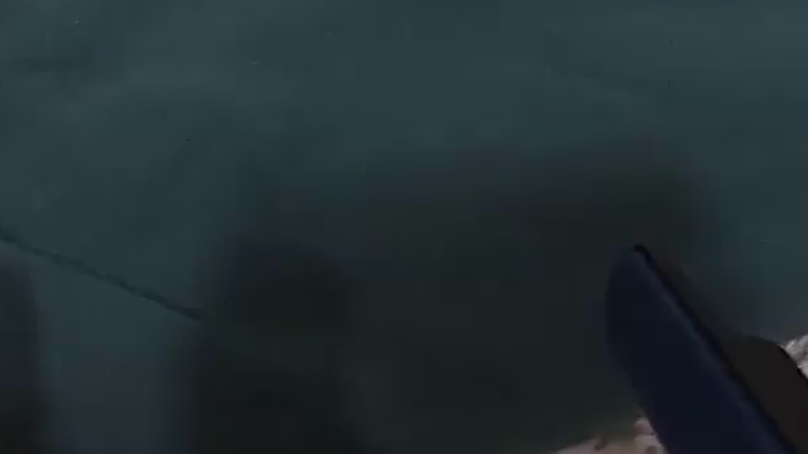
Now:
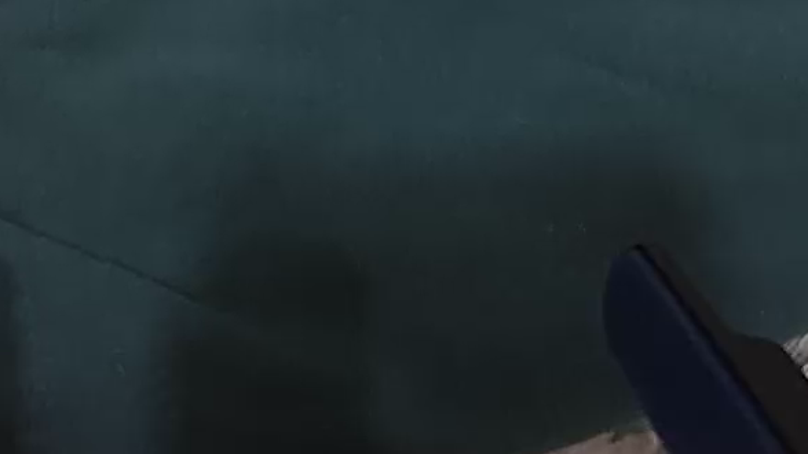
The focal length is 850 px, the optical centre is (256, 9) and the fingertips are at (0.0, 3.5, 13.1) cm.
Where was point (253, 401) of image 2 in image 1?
[240, 408]
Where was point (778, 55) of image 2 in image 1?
[763, 64]
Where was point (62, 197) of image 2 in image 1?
[52, 213]
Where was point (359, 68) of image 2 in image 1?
[342, 83]
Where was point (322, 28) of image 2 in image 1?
[305, 45]
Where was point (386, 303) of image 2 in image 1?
[369, 313]
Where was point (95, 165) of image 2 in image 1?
[84, 182]
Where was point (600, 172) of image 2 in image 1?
[583, 182]
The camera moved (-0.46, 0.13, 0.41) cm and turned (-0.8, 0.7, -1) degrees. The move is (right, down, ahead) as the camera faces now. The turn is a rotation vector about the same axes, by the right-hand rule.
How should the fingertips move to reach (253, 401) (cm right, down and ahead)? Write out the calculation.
Match in image 1: (240, 408)
Lens distortion: large, but it has little effect on this depth
With the camera's turn undone = (240, 408) rotated by (0.8, -0.7, 1) degrees = (223, 393)
Parallax in x = 223 − 253 = -30 px
Pixels from centre = 223 − 256 = -33 px
Depth = (focal length × move right − pixels from centre × move ahead) / parallax = (850 × (-0.46) − (-33) × 0.41) / (-30) = (-391 − (-13.53)) / (-30) = -377.47 / (-30) = 12.6 cm
Right of the camera ≈ 0.0 cm
Down from the camera ≈ 6.3 cm
Offset = (right, down, depth) − fingertips = (0.0, 6.3, 12.6) − (0.0, 3.5, 13.1) = (0.0, 2.8, -0.5) cm
Between the fingers? no
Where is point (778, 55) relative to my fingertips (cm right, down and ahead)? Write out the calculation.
Match in image 1: (763, 64)
Lens distortion: too large to triangulate
Depth ≈ 16.4 cm
Right of the camera ≈ 11.7 cm
Down from the camera ≈ 1.0 cm
Offset = (right, down, depth) − fingertips = (11.7, 1.0, 16.4) − (0.0, 3.5, 13.1) = (11.7, -2.5, 3.3) cm
Between the fingers? no
